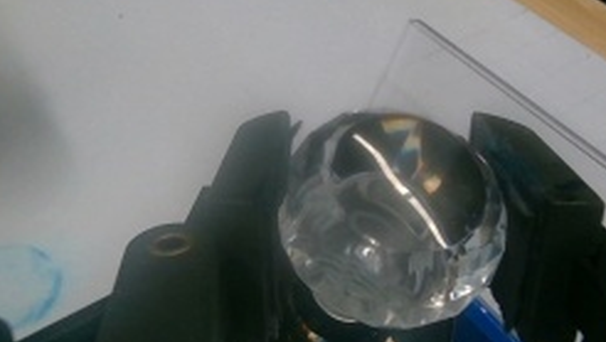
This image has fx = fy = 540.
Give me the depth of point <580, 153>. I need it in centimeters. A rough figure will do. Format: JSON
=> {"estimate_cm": 19}
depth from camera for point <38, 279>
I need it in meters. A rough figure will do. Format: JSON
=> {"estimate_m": 0.25}
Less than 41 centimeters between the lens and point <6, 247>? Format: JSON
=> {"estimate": true}
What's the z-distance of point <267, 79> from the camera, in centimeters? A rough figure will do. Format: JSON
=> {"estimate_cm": 34}
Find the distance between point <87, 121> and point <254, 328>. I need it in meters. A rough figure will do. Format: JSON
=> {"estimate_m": 0.27}
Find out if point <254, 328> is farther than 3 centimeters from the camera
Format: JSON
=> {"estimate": true}
